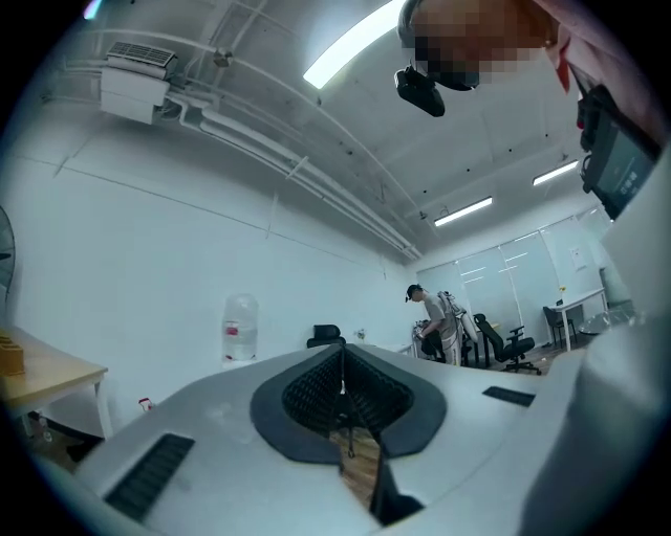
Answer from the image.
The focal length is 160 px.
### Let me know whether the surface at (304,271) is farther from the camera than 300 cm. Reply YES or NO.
NO

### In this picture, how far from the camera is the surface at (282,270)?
Depth: 161 cm.

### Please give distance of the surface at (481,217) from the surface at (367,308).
Approximately 355 cm.

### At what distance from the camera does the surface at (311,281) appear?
185 cm.

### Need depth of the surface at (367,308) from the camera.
Roughly 247 cm from the viewpoint.

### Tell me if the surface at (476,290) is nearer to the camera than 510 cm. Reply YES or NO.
YES

